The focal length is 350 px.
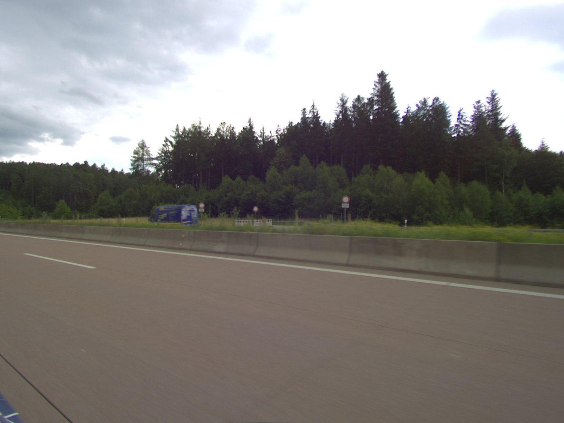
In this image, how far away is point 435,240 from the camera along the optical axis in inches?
343

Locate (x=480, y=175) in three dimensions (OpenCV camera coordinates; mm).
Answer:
(43711, -7672, 80564)

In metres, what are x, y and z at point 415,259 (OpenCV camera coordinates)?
(3.29, 1.16, 8.91)

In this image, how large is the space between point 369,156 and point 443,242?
71.2m

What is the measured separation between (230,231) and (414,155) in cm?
7275

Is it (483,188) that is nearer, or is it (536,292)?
(536,292)

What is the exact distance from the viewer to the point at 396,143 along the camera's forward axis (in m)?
75.1

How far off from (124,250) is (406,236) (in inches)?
443

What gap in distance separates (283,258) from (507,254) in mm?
5888

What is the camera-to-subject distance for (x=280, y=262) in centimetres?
1075

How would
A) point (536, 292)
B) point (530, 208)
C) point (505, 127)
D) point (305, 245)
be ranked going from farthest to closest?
point (505, 127), point (530, 208), point (305, 245), point (536, 292)

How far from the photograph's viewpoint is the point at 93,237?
64.7 ft

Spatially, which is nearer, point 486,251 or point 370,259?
point 486,251

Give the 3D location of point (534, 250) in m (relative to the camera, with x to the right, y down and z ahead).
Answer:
(5.16, 0.78, 7.53)

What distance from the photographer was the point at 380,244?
9.51 metres

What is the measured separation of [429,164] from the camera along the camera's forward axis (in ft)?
240

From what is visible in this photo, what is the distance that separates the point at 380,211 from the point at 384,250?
162 feet

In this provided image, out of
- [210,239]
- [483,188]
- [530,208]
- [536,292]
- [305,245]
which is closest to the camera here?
[536,292]

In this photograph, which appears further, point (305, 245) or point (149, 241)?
point (149, 241)

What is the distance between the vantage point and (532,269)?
24.6 ft

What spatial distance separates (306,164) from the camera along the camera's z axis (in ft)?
251

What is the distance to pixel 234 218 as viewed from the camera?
15.2m

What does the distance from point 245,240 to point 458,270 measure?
22.5ft
